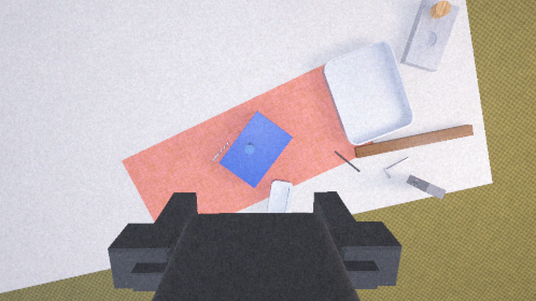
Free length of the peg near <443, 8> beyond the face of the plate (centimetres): 1.7
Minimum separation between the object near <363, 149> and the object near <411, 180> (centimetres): 5.9
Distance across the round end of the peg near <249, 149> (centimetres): 1.7
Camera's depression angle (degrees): 80
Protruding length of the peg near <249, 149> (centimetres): 3.7
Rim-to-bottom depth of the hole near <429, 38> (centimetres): 0.5
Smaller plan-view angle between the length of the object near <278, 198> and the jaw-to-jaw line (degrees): 81
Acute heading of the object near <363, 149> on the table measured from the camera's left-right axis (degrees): 11
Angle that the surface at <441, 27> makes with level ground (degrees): 0
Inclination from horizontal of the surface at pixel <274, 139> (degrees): 0
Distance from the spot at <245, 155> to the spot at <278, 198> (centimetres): 11.6
